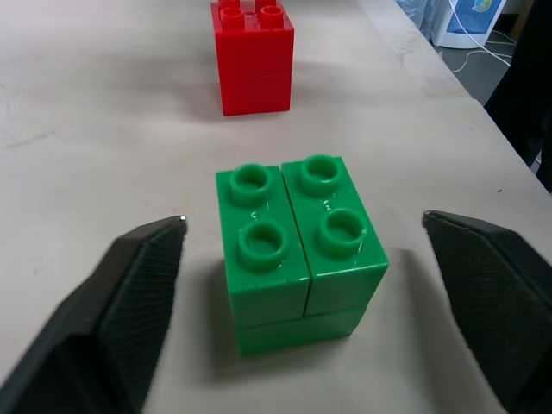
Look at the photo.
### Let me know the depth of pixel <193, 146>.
Roughly 14 centimeters from the viewpoint.

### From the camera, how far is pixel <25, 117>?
It's about 15 centimeters away.

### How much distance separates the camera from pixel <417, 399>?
8 centimeters or so.

